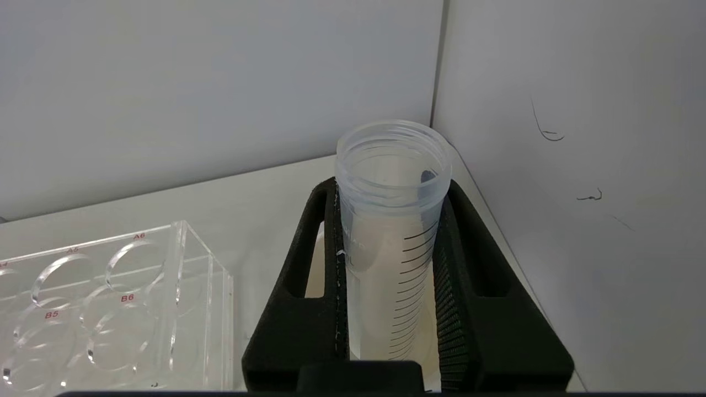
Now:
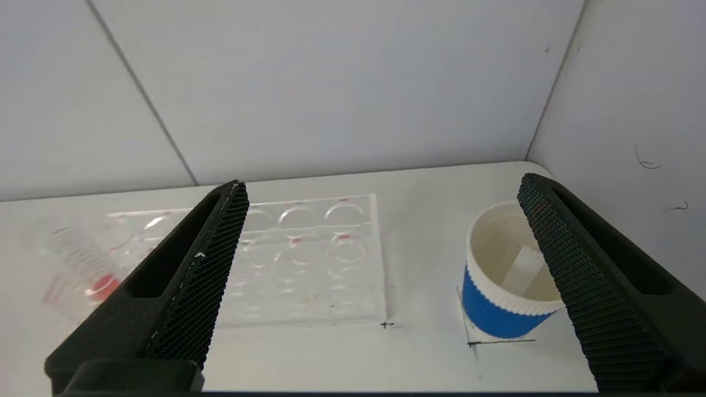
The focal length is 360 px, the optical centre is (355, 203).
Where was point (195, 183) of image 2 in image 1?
[3, 219]
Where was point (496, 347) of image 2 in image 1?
out of view
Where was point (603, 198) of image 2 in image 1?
[508, 181]
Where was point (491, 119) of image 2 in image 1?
[370, 89]
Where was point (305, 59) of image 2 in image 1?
[64, 30]
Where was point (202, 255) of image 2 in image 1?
on the gripper
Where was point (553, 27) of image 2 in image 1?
out of view
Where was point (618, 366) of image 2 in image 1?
on the gripper
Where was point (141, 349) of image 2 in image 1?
on the gripper
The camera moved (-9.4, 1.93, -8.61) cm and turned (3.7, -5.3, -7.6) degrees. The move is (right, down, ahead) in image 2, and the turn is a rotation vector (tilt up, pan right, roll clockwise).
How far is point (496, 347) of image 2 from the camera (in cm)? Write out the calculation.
Match in image 1: out of view, so can't triangulate
Depth ~ 27.4 cm
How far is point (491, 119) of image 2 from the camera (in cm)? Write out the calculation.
Match in image 1: (370, 89)
Lens distortion: small
Corrected for the turn = (370, 89) rotated by (-3.7, 5.3, 7.6) degrees = (416, 118)
Parallax in x = 416 - 491 = -75 px
Pixels from centre = 416 - 355 = 61 px
Depth = (focal length * move right - pixels from centre * move ahead) / parallax = (360 * (-9.4) - 61 * (-8.61)) / (-75) = (-3384 - (-525.21)) / (-75) = -2858.79 / (-75) = 38.1 cm
